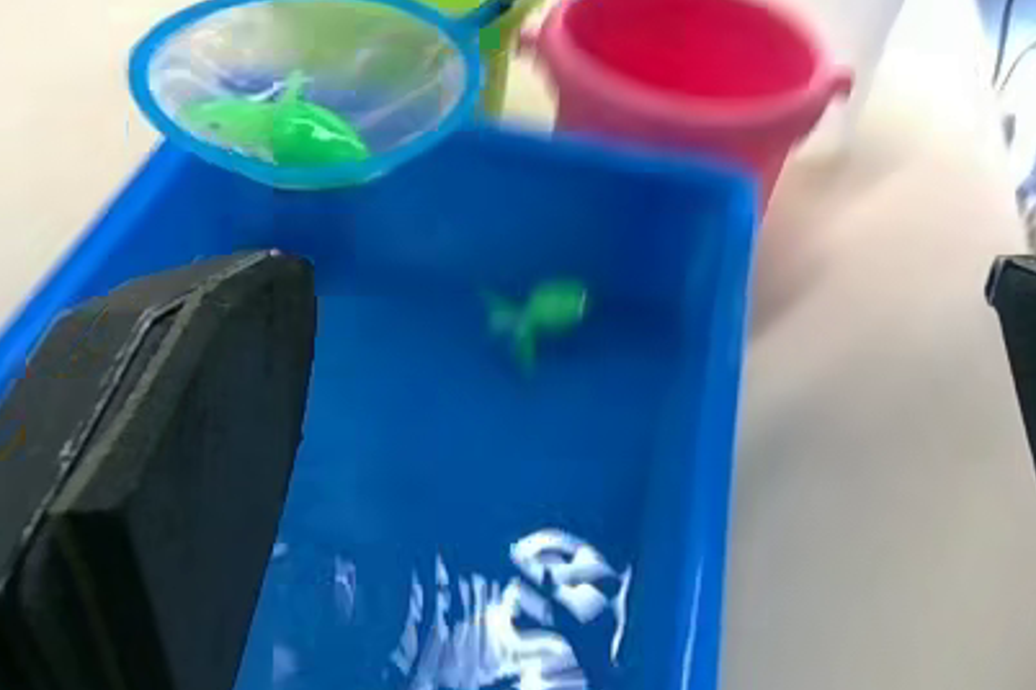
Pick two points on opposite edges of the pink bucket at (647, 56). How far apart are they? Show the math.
Physical span ≈ 10.7 cm
Endpoints: (546, 17), (816, 121)
Span in the image = sqrt((816 - 546)^2 + (121 - 17)^2) = 289 px
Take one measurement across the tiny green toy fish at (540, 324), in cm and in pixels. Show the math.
Physical span ≈ 3.2 cm
Endpoints: (499, 334), (587, 314)
Span in the image = sqrt((587 - 499)^2 + (334 - 314)^2) = 90 px
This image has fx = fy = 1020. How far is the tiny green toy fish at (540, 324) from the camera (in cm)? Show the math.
Distance from the camera = focal length * physical span / span in the image = 1020 * 3.2 / 90 = 36.3 cm
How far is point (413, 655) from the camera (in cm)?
27.6
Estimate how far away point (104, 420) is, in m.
0.063
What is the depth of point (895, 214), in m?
0.490
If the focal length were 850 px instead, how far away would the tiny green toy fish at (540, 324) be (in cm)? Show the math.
Distance from the camera = focal length * physical span / span in the image = 850 * 3.2 / 90 = 30.2 cm
